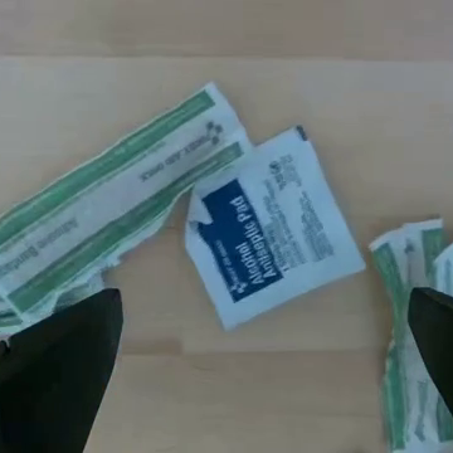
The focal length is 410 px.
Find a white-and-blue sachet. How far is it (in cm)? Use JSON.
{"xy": [272, 227], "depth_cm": 12.7}
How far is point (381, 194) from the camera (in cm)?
12.9
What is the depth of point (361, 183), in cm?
12.7
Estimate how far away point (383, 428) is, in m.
0.150
